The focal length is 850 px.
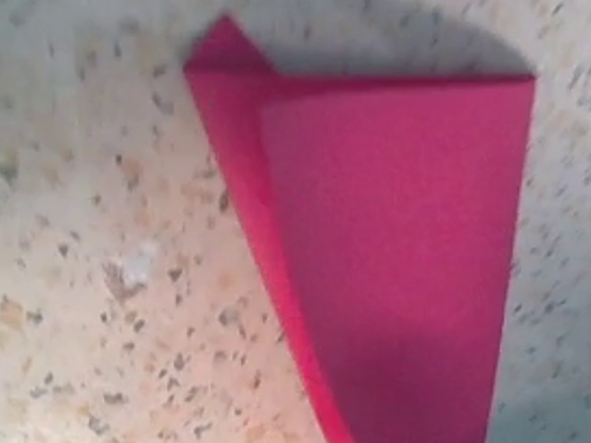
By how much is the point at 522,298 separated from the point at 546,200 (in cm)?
2.5

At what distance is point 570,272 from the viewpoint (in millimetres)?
208

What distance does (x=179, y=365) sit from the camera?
0.517 feet

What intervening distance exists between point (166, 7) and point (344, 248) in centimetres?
5.4

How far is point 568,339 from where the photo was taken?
0.710ft

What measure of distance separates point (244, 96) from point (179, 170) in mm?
16

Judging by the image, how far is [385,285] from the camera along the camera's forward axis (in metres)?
0.170

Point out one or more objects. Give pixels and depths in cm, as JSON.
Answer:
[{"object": "paper", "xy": [398, 270], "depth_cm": 17.1}]

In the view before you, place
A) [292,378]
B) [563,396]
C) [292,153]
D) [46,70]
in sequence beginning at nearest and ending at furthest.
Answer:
[46,70] < [292,153] < [292,378] < [563,396]

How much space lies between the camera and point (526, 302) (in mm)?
202

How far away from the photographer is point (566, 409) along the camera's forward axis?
0.226 metres

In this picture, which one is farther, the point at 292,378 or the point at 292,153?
the point at 292,378

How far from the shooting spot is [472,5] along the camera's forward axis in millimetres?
165

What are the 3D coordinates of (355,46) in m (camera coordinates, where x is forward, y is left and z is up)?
(0.155, -0.011, 0.032)

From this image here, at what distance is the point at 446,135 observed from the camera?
16.7cm

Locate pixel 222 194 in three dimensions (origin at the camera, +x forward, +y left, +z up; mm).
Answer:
(151, 12, 5)

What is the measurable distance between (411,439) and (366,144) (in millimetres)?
75

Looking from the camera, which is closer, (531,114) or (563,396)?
(531,114)
